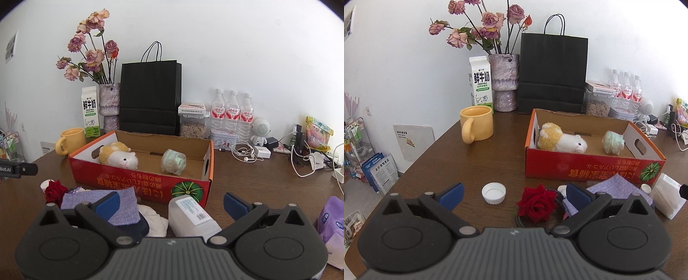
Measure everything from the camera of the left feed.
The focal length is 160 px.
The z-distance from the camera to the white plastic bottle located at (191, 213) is 0.204 meters.
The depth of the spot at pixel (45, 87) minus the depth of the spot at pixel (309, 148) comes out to 0.301 meters.
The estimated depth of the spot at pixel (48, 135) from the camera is 1.002 meters.
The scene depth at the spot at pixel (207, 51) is 0.571 meters.
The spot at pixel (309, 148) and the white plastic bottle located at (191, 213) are 0.701 meters apart.
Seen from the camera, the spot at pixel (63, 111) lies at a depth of 0.873 meters.
